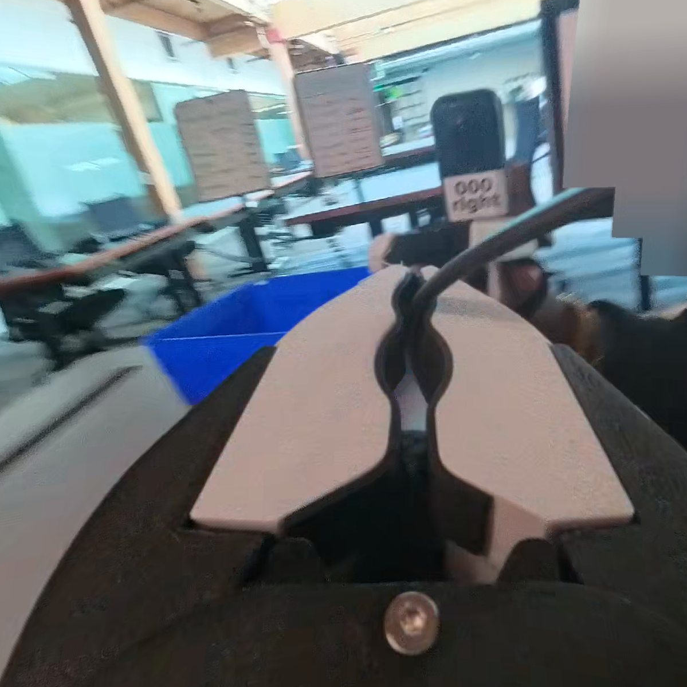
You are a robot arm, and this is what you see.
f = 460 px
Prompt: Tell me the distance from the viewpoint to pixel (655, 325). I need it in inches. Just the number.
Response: 14.1

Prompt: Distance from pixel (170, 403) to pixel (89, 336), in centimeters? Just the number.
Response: 278.4

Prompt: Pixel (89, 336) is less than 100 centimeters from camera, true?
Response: no

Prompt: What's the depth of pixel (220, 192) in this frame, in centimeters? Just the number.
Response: 162.0

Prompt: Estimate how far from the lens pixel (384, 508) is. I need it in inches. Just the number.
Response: 3.0

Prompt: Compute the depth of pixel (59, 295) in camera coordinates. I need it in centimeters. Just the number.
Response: 323.5

